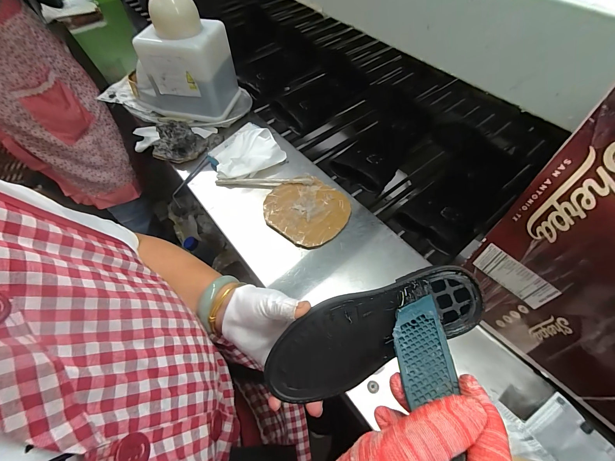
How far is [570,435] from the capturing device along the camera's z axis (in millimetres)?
302

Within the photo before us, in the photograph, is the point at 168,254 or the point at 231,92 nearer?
the point at 168,254

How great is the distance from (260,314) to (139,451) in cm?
13.1

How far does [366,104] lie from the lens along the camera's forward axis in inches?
25.79

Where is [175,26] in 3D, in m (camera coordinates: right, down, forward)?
(-0.269, -0.416, 0.562)

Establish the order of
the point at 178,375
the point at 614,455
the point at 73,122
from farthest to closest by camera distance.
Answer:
the point at 73,122 > the point at 614,455 > the point at 178,375

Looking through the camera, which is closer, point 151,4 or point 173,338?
point 173,338

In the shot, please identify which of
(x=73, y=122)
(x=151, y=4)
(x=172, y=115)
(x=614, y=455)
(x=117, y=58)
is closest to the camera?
(x=614, y=455)

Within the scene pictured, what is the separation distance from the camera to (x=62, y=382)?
0.177 metres

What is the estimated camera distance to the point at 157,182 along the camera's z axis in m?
1.422

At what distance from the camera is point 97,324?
0.692 ft

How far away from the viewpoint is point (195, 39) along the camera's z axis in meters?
0.542

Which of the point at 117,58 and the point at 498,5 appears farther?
the point at 117,58

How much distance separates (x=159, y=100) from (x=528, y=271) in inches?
30.72

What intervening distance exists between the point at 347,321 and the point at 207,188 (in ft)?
2.790

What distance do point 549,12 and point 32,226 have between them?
16.97 inches

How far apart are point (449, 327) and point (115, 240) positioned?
12.58 inches

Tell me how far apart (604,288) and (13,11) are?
121.0cm

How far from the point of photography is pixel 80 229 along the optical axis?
241 mm

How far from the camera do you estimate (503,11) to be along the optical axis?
240 mm

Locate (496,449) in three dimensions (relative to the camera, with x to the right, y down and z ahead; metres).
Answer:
(0.094, 0.109, 0.138)

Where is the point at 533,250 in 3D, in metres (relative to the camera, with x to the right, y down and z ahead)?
(0.240, 0.021, 0.293)

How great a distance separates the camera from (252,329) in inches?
11.57
